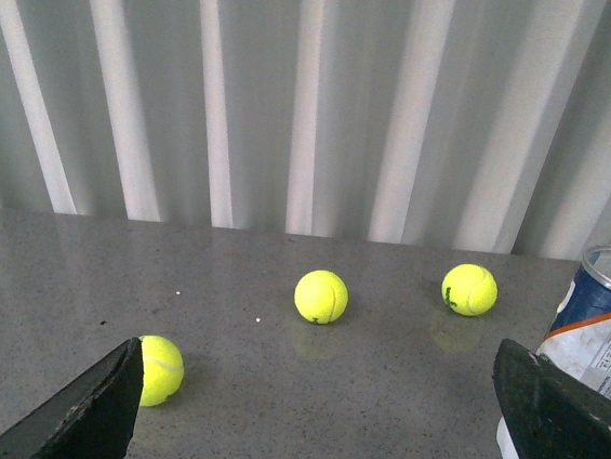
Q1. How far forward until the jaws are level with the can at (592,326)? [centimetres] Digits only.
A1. 15.8

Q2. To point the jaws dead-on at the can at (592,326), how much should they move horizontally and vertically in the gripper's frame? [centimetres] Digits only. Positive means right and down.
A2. 21.1, 11.5

